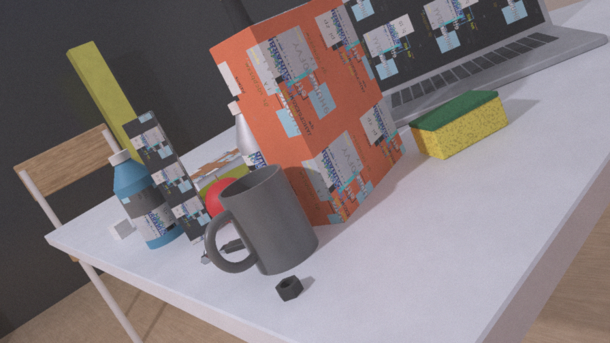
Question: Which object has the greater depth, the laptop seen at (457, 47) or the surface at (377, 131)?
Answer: The laptop seen at (457, 47).

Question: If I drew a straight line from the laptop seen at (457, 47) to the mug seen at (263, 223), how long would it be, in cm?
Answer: Approximately 59.4 cm.

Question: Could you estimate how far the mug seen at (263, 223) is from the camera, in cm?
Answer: Approximately 41.3 cm.

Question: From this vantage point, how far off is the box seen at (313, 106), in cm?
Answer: Approximately 46.0 cm.

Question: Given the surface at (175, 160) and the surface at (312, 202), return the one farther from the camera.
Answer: The surface at (175, 160).

